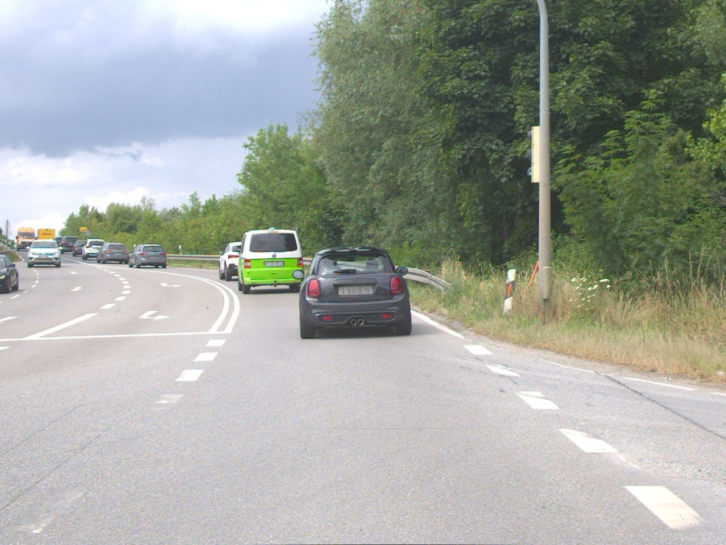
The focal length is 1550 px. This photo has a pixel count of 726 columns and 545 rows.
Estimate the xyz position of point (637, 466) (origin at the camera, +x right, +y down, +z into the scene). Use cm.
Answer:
(188, 132, 1061)

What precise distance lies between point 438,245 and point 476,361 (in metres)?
37.5

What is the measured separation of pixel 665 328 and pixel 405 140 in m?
24.3

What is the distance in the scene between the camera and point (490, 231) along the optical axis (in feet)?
149

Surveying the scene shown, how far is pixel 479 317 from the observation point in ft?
84.0

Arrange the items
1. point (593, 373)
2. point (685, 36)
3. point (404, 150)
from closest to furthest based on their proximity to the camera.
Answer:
point (593, 373), point (685, 36), point (404, 150)

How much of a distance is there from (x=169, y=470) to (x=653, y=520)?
355 centimetres

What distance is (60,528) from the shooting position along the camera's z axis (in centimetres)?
839

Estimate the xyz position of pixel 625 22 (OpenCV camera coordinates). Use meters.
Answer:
(5.93, -5.62, 35.15)

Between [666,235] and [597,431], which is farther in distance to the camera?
[666,235]

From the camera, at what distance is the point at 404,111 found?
154 feet

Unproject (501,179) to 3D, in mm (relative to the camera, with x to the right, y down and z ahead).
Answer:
(3350, -2235, 37514)

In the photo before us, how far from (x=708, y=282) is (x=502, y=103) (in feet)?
45.5

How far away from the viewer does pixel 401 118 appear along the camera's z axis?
4688 cm

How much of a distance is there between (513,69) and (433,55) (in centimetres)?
307

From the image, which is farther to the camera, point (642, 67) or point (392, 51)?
point (392, 51)

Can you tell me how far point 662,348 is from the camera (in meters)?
18.5

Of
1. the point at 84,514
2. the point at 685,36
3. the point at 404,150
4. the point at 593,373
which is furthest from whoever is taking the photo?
the point at 404,150

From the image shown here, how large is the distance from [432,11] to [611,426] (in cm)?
2816

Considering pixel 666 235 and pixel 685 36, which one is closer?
pixel 666 235

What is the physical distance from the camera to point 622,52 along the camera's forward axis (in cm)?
3447

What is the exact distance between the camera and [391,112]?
154 ft

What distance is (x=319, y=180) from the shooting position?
76.1 meters
